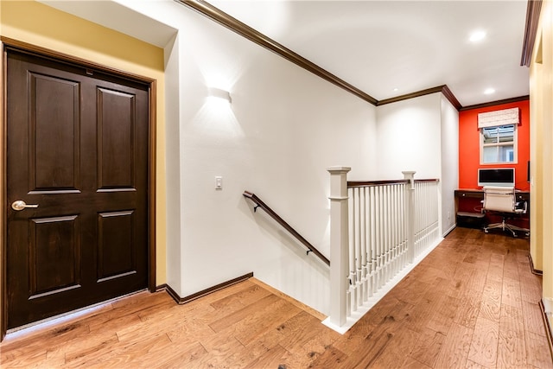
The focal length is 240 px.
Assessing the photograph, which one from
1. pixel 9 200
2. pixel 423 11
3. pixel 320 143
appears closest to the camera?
pixel 9 200

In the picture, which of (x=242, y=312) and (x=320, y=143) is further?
(x=320, y=143)

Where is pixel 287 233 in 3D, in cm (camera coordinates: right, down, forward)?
(13, 60, 294)

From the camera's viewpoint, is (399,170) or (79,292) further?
(399,170)

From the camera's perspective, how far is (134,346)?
151cm

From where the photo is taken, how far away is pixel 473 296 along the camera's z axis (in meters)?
2.13

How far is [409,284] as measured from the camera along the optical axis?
2.39 meters

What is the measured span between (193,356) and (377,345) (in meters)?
1.14

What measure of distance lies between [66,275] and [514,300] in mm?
3682

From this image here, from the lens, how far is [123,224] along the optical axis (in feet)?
6.88

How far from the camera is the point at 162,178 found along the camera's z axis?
7.40 ft

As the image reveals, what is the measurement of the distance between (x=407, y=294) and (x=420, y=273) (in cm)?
60

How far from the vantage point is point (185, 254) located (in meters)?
2.04

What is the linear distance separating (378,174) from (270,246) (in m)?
3.29

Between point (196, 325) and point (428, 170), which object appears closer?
point (196, 325)

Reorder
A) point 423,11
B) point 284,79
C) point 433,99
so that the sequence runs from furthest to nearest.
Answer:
point 433,99
point 284,79
point 423,11

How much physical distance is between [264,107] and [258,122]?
0.71ft

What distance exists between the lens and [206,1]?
83.7 inches

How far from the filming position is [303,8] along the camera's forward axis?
2264mm

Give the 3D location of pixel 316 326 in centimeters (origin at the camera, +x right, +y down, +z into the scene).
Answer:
(29, 101, 170)

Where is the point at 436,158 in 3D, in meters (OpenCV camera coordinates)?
(2.79, -0.45, 4.17)

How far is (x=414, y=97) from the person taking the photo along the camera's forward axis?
14.5ft

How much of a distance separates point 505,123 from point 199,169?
6.08 meters
